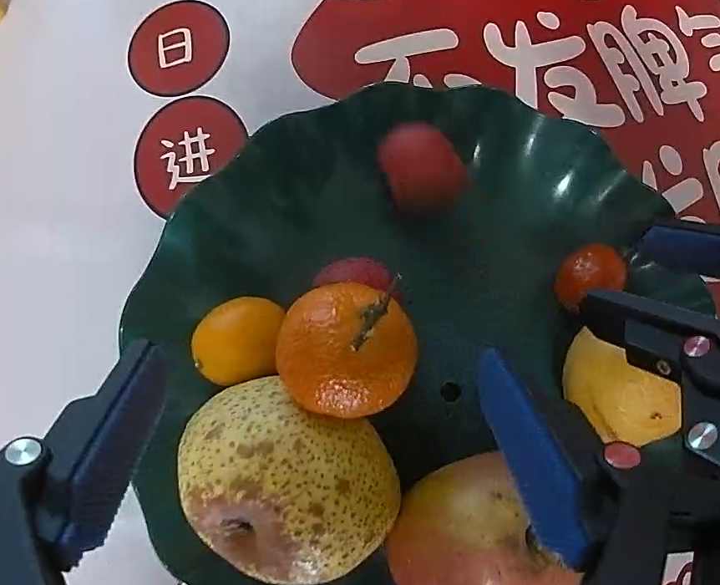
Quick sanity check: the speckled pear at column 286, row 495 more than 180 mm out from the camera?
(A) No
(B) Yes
(A)
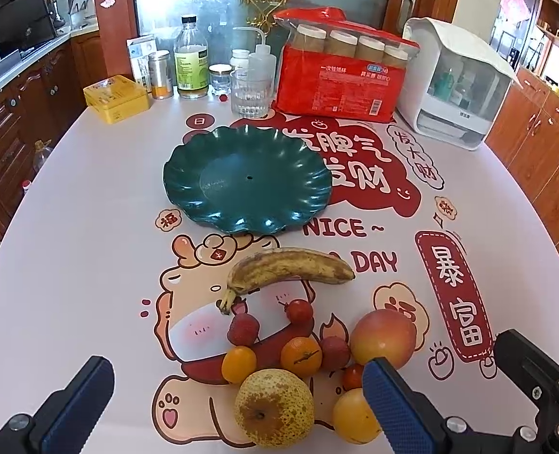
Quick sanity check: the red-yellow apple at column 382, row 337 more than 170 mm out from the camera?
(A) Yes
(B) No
(A)
